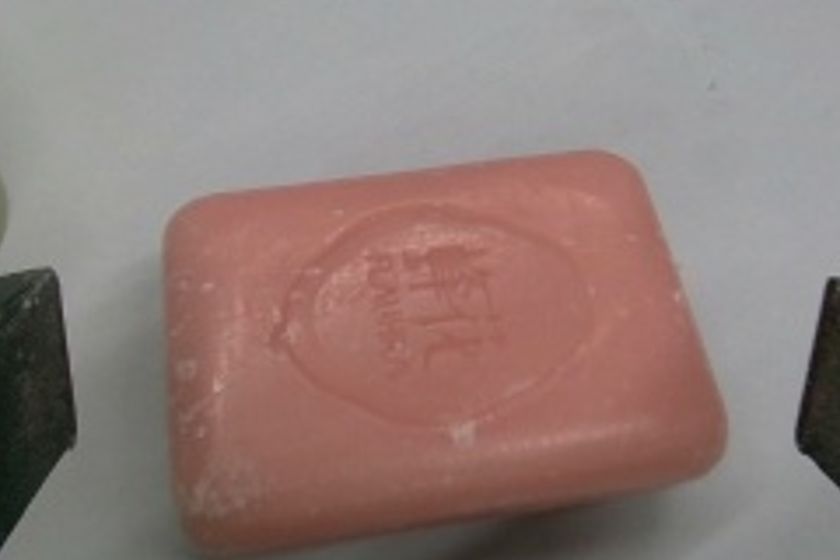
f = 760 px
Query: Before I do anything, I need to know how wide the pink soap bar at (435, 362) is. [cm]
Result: Around 5.0 cm across.
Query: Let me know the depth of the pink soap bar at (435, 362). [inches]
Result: Looks like 4.0 in.
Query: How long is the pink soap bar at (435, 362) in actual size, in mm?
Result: Around 73 mm long.
